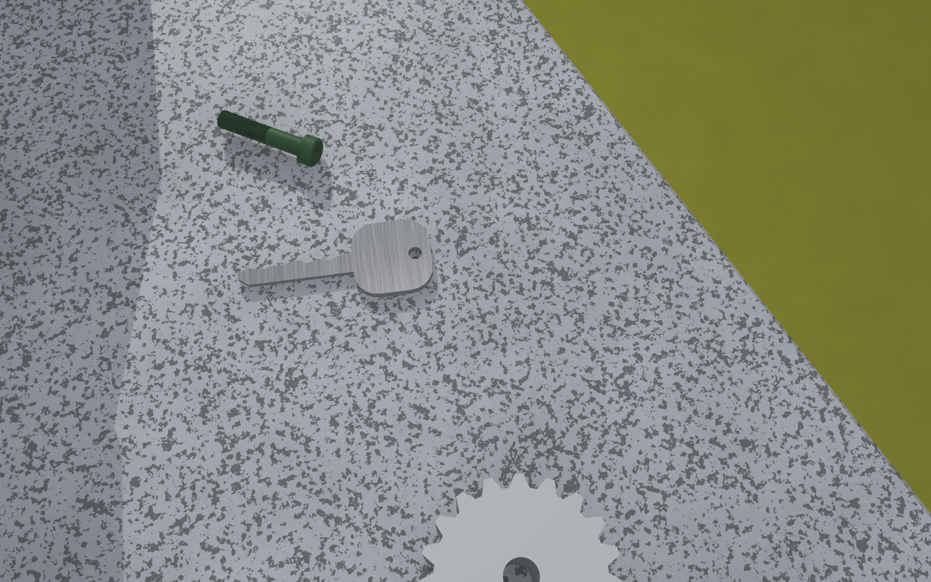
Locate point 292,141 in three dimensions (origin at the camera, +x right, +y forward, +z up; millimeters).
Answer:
(-53, 247, 46)

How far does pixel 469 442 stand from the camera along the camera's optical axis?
21.8 cm

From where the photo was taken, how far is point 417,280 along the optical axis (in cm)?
23.4

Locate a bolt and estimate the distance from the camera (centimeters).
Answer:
(273,137), 24.8 centimeters

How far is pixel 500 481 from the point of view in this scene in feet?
0.703

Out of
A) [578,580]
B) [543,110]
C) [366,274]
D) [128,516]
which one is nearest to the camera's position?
[578,580]

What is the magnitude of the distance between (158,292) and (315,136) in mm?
69

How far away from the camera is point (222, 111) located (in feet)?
0.826

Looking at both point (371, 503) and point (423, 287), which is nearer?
point (371, 503)

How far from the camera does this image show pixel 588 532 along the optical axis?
18.8 centimetres

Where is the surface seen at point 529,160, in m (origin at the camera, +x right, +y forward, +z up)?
(0.020, 0.254, 0.041)

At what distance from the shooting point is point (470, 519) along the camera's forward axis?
0.621 feet

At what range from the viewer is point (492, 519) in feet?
0.621

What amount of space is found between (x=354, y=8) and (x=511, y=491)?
0.579ft

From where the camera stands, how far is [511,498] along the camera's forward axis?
0.191 m

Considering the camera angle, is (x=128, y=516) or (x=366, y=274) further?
(x=366, y=274)

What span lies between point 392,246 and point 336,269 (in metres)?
0.018

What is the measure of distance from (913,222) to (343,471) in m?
0.970
